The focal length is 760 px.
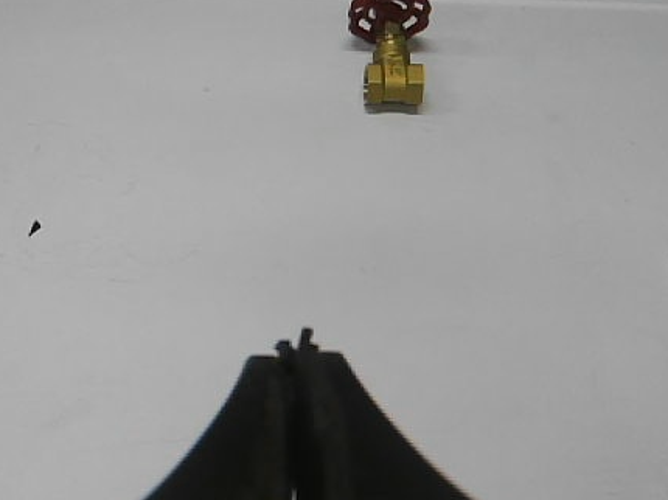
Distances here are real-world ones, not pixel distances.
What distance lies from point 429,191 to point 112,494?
23.2 cm

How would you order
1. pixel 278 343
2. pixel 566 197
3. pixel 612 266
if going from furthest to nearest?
pixel 566 197 → pixel 612 266 → pixel 278 343

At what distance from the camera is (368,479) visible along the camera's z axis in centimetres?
8.3

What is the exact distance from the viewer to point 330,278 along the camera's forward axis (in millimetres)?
396

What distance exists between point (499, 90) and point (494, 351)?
192 mm

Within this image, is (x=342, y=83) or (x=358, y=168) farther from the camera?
(x=342, y=83)

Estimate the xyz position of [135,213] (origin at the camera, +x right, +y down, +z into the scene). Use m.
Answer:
(-0.109, -0.020, 0.413)

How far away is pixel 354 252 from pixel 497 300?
77mm

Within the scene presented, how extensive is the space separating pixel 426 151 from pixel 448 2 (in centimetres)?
14.9

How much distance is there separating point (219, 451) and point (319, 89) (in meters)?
0.411

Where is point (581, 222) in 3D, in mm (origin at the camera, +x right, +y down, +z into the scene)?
(136, -15, 429)

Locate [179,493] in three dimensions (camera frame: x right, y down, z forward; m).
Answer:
(-0.016, 0.026, 0.080)

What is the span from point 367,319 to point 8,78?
0.278 m

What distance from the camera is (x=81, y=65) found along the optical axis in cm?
48.1

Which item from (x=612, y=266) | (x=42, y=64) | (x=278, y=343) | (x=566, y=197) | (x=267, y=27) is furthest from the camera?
(x=267, y=27)

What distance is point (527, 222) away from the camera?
0.427m

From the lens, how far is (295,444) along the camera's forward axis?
0.350ft

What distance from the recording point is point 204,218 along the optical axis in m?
0.414

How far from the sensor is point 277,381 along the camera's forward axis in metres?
0.112

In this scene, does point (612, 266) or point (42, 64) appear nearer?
point (612, 266)

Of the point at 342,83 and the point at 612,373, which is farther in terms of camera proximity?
the point at 342,83

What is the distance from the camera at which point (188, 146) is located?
0.446 metres

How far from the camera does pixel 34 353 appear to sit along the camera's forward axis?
35.8 cm
